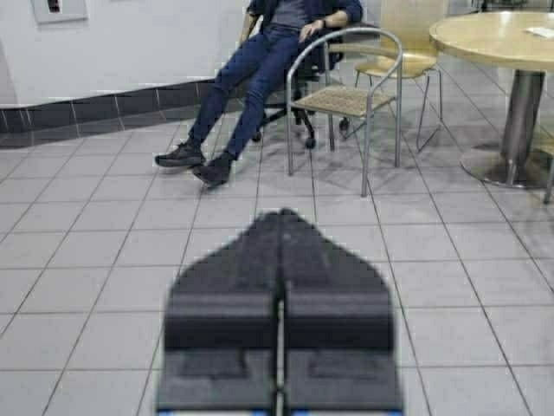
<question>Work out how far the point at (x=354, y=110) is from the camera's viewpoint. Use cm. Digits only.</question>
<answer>243</answer>
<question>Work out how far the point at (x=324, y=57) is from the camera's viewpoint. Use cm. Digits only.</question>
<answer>274</answer>
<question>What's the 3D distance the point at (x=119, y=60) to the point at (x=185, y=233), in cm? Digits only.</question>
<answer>148</answer>
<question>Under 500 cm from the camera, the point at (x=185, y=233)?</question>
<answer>yes</answer>
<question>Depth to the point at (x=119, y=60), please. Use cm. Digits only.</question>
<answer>328</answer>
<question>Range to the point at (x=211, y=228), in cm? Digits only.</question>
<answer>235</answer>
